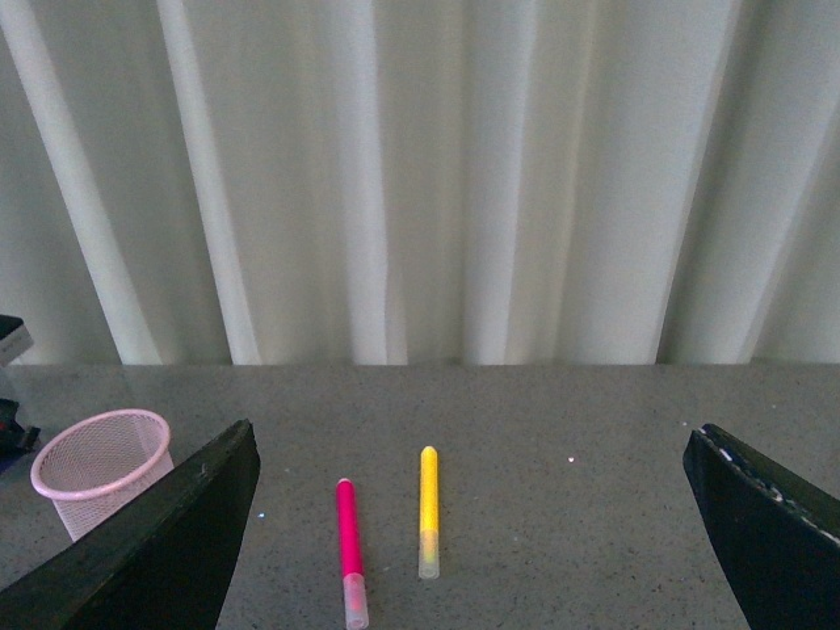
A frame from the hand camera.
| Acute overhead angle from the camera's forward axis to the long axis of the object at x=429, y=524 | 2° |
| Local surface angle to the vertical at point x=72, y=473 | 18° |
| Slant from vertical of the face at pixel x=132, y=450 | 18° |
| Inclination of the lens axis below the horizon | 28° |
